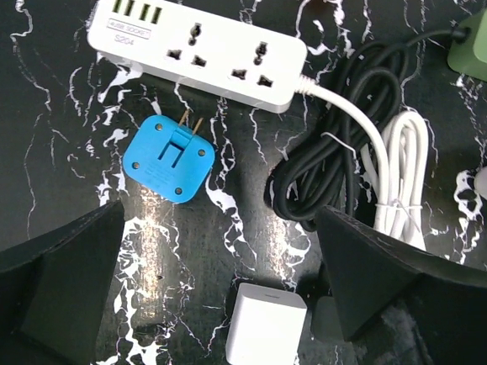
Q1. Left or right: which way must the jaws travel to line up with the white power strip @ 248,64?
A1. Right.

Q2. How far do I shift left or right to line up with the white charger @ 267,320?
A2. 3.4 cm to the right.

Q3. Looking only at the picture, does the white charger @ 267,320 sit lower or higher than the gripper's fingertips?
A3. Lower.

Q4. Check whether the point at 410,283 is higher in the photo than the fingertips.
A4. No.

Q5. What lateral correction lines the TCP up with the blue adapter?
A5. 4.4 cm to the left.

